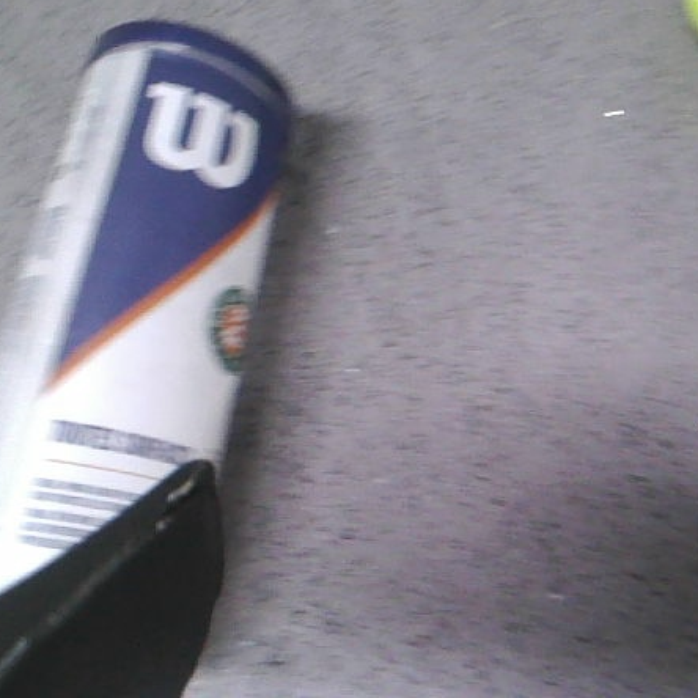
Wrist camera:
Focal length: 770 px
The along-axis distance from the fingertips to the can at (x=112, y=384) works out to 0.111 metres.
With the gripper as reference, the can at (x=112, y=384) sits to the left.
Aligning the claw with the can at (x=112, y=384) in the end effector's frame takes 0.108 metres to the left and 0.034 metres down.
